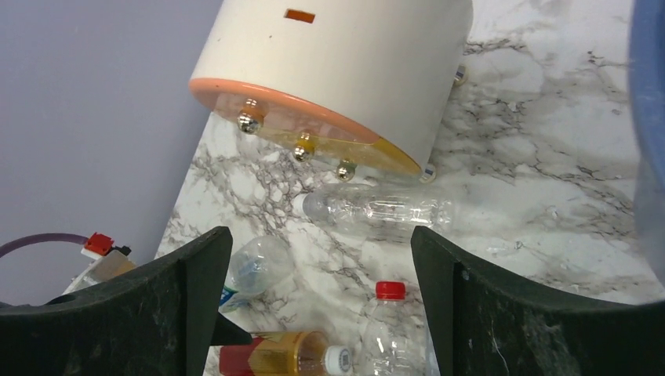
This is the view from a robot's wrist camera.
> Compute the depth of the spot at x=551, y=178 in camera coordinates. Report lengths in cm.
Around 33.4 cm.
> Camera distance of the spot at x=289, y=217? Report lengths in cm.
Around 52.9 cm.
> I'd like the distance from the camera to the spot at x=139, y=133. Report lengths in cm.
Around 68.9 cm.
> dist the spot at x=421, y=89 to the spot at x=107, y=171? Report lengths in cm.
Around 64.8 cm.
